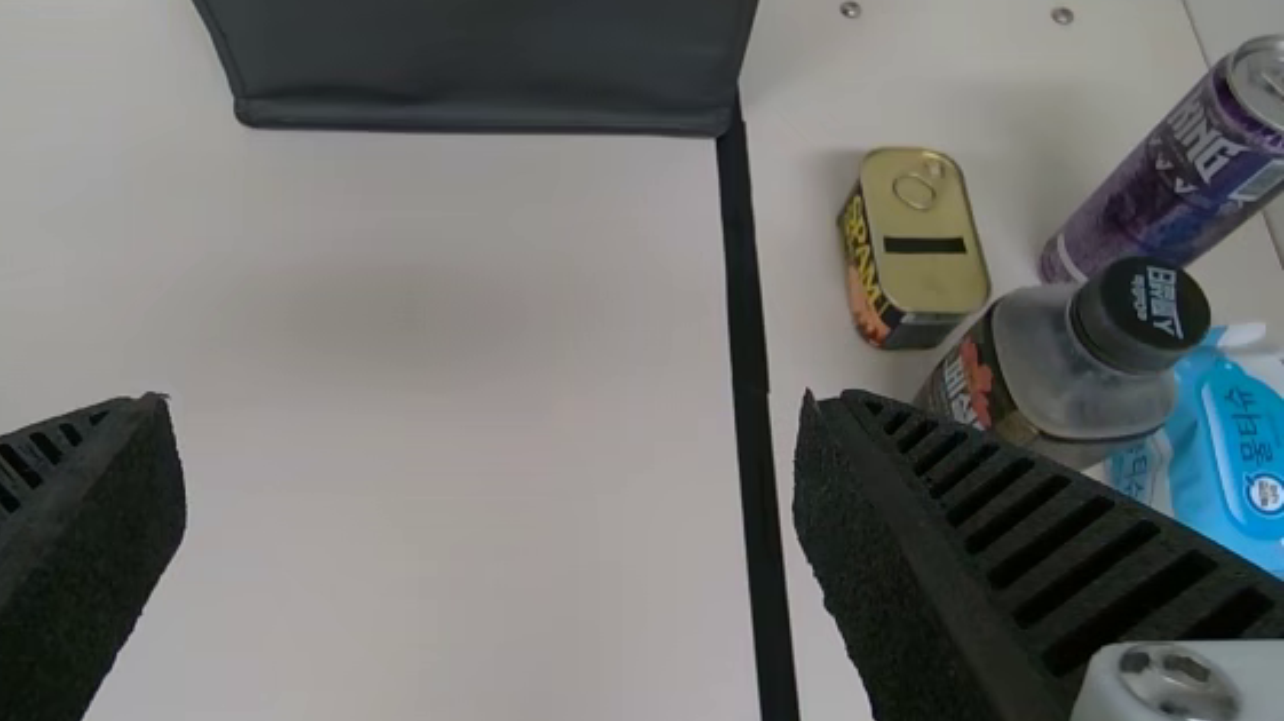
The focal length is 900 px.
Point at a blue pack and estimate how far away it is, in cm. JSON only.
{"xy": [1237, 456], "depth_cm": 37.4}
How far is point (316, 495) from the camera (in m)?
0.45
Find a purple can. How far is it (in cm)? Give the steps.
Pixel: (1170, 177)
Edge pixels: (1145, 140), (1238, 228)
Size in pixels = sqrt((1238 - 1145)^2 + (228 - 140)^2) = 128 px
True size: about 5.8 cm
Depth = focal length * true size / size in pixels = 900 * 5.8 / 128 = 40.8 cm
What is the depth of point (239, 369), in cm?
47.6
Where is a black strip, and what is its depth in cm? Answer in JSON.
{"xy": [763, 477], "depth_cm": 45.5}
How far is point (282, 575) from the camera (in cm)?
43.2
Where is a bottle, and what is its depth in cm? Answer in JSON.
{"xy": [1076, 365], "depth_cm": 34.1}
